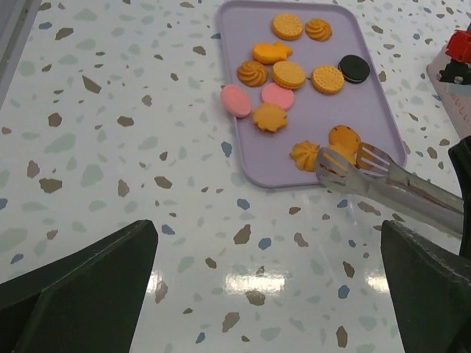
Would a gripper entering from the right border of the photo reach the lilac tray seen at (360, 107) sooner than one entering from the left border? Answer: yes
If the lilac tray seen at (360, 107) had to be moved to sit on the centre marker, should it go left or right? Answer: left
